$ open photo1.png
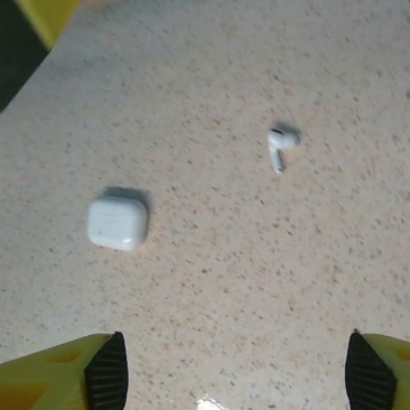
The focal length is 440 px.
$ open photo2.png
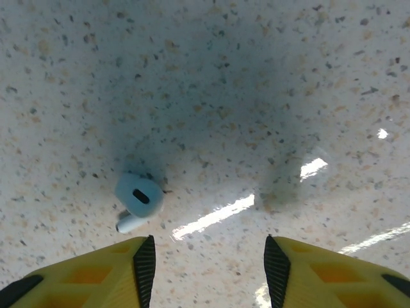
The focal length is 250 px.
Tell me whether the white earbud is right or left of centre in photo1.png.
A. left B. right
B.
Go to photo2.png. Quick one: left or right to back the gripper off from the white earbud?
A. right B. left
A.
